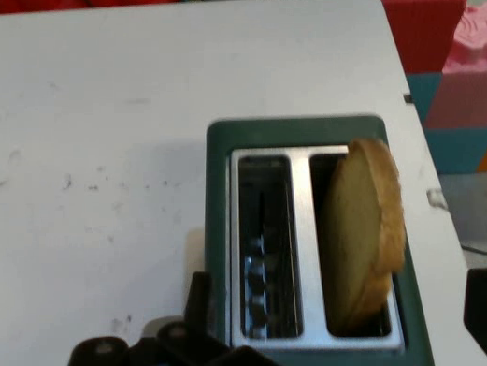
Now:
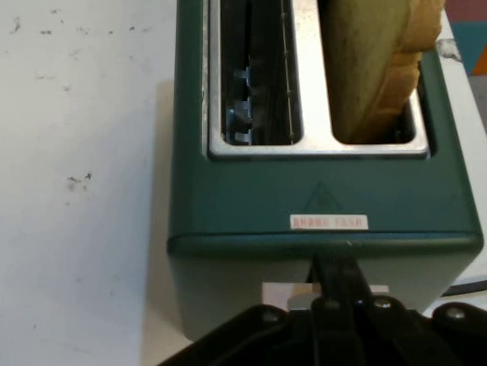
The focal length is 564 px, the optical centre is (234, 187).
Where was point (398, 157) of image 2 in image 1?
[379, 351]
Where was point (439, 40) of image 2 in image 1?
[427, 191]
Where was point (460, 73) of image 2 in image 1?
[447, 222]
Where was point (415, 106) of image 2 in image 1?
[391, 303]
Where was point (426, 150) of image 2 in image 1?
[401, 344]
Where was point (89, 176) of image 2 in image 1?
[129, 318]
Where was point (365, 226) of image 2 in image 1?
out of view
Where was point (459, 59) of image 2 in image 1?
[446, 208]
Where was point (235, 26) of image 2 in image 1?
[251, 206]
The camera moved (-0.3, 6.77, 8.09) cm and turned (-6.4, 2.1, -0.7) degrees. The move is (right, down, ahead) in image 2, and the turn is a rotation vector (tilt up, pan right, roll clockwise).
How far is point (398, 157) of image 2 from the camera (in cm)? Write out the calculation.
In image 1: (379, 351)
Lens distortion: small
Without the rotation = (379, 351) rotated by (6.4, -2.1, 0.7) degrees = (352, 285)
Disparity in y = 285 − 157 = 128 px
Pixels from centre = 285 − 187 = 98 px
Depth = (focal length × move down − pixels from centre × move ahead) ÷ disparity = (564 × 6.77 − 98 × 8.09) ÷ 128 = (3818.28 − 792.82) ÷ 128 = 3025.46 ÷ 128 = 23.6 cm
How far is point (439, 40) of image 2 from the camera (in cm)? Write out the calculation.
In image 1: (427, 191)
Lens distortion: small
Without the rotation = (427, 191) rotated by (6.4, -2.1, 0.7) degrees = (405, 130)
Disparity in y = 130 − 40 = 90 px
Pixels from centre = 130 − 187 = -57 px
Depth = (focal length × move down − pixels from centre × move ahead) ÷ disparity = (564 × 6.77 − (-57) × 8.09) ÷ 90 = (3818.28 − (-461.13)) ÷ 90 = 4279.41 ÷ 90 = 47.5 cm
